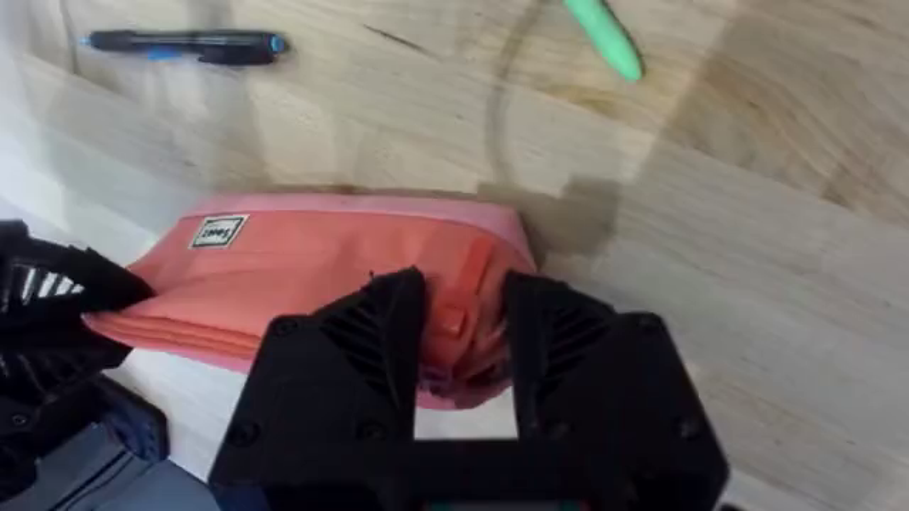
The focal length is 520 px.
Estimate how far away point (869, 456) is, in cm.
22.7
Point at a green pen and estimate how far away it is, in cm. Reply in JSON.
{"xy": [604, 34], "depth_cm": 19.1}
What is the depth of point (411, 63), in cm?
23.3
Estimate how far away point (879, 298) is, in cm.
19.9
